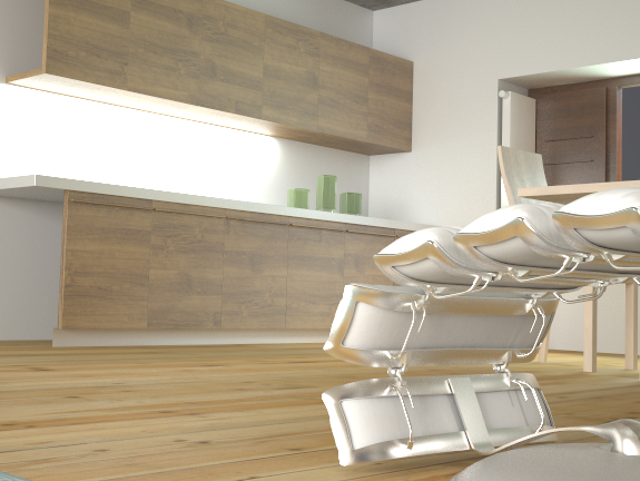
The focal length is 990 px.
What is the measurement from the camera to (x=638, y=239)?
1.26 metres

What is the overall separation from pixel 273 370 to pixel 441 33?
13.2 feet

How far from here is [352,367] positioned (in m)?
3.97

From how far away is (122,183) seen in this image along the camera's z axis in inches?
223

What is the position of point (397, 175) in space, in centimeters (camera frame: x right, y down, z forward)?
(56, -48, 722)

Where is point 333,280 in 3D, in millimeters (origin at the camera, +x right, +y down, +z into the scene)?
(80, 242, 6081)

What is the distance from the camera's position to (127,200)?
489 centimetres

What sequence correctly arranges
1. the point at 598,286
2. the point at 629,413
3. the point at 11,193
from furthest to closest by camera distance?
1. the point at 11,193
2. the point at 629,413
3. the point at 598,286

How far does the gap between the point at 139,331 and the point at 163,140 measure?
137cm

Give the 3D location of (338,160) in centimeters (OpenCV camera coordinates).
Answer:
(13, -57, 713)

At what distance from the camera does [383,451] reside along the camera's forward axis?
157 centimetres

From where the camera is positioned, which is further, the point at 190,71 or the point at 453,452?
the point at 190,71

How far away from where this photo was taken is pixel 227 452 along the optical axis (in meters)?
1.73

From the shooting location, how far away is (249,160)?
6.45 meters

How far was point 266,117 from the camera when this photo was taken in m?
6.03

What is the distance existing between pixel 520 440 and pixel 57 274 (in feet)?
13.4

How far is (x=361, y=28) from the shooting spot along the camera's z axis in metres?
7.35

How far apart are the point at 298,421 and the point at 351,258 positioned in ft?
13.2

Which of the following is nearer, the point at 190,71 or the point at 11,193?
the point at 11,193

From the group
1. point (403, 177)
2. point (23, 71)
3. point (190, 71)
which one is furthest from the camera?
point (403, 177)

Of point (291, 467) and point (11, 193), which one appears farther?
point (11, 193)

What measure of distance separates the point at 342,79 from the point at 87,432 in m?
4.93

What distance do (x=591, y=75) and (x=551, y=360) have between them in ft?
7.58
